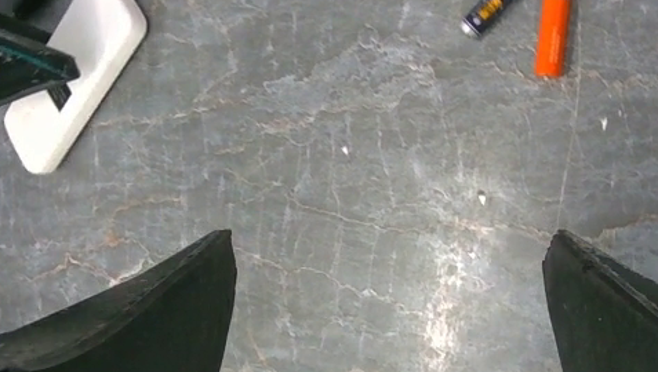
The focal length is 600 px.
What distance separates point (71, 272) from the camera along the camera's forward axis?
1.343 feet

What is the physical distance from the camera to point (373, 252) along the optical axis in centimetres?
27.6

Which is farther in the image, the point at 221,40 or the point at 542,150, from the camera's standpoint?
the point at 221,40

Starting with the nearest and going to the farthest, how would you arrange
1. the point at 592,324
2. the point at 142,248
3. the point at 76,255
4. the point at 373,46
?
1. the point at 592,324
2. the point at 373,46
3. the point at 142,248
4. the point at 76,255

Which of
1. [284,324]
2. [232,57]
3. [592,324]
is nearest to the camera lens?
[592,324]

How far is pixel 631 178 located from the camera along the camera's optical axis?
0.692 feet

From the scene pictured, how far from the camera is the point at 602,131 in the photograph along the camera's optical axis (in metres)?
0.217

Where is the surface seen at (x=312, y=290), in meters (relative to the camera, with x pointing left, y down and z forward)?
(0.007, 0.051, 0.296)

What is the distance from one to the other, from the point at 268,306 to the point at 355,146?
0.096 meters

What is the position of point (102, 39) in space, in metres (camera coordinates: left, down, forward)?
(0.130, -0.086, 0.362)

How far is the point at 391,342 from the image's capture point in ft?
0.889

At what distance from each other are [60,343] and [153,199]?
286 mm

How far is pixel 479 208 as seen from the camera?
0.806 feet

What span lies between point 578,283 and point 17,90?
31.1 cm

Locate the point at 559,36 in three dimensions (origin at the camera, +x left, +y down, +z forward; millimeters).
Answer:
(-88, -57, 218)

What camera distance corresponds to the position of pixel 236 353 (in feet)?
1.067

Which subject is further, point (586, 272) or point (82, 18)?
point (82, 18)

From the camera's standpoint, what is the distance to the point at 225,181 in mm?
329

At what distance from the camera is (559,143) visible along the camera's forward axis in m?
0.226

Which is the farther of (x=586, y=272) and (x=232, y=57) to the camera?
(x=232, y=57)

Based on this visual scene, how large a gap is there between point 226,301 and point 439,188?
0.446 feet

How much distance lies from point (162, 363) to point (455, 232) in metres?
0.169

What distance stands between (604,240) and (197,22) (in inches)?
9.60
